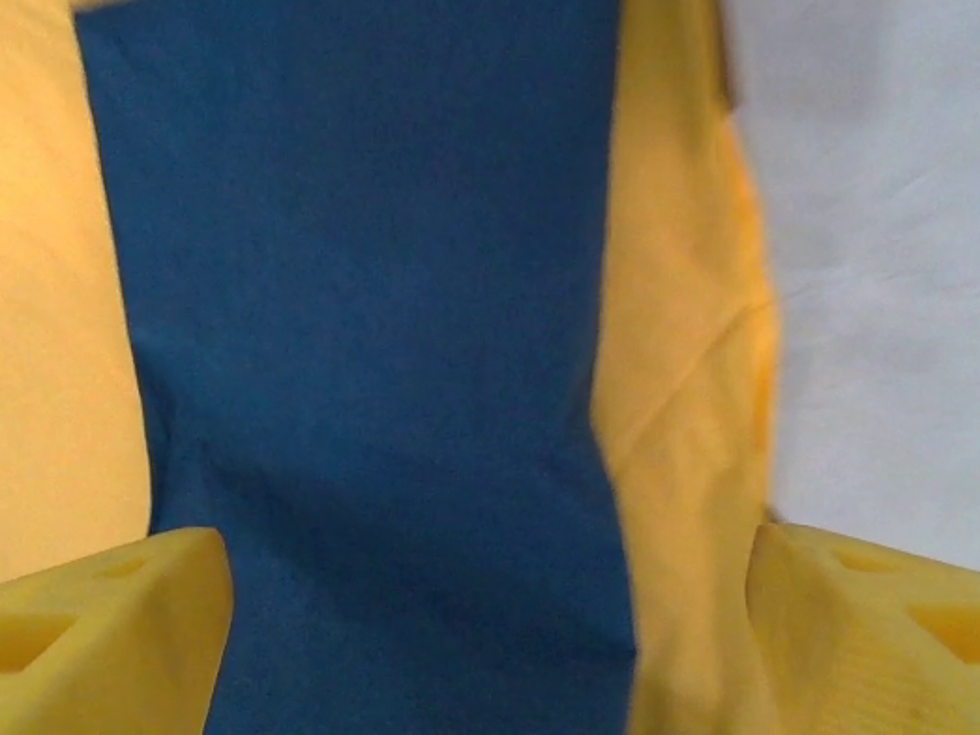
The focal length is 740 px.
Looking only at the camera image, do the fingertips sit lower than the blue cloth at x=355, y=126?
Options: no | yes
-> yes
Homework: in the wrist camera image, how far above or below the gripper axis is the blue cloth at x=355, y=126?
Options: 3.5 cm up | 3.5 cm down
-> 3.5 cm up
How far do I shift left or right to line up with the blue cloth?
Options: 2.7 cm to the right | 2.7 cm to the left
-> 2.7 cm to the left
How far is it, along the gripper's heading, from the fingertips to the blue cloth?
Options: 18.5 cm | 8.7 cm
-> 8.7 cm
